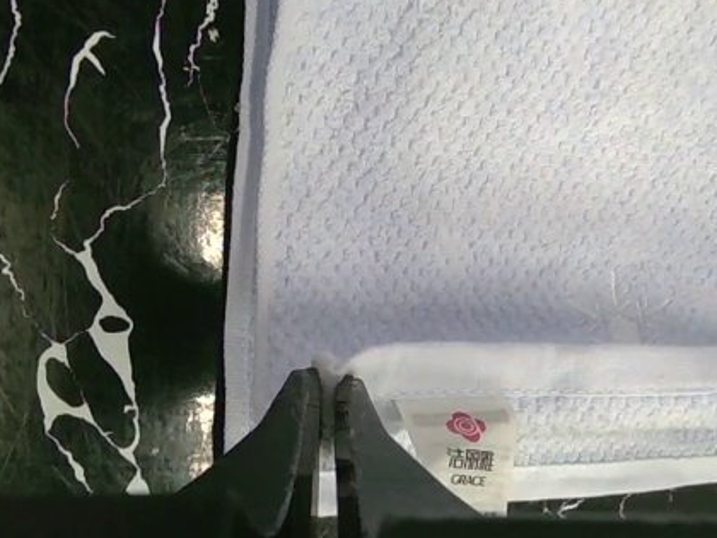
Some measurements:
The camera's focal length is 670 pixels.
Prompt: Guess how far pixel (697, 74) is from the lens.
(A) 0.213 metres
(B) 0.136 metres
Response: A

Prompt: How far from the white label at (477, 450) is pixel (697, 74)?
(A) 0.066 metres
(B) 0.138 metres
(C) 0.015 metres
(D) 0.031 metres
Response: B

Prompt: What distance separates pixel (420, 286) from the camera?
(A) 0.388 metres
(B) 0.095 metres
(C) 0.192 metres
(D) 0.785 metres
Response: C

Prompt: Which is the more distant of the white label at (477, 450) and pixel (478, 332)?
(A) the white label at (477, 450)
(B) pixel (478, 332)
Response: B

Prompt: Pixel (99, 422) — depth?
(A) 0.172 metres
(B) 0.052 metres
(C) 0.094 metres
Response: A

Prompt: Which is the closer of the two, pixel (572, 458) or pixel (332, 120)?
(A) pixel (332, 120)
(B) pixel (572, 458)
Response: A

